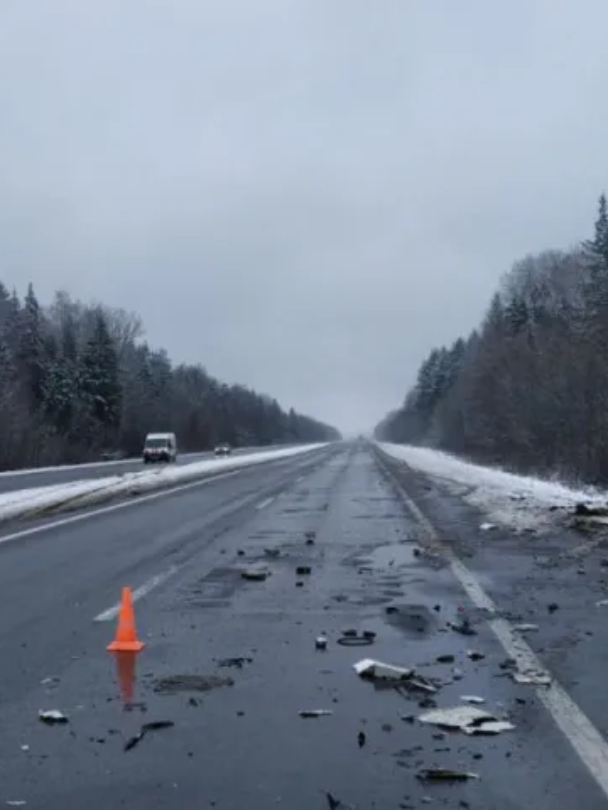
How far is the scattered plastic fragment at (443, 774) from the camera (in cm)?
481.6
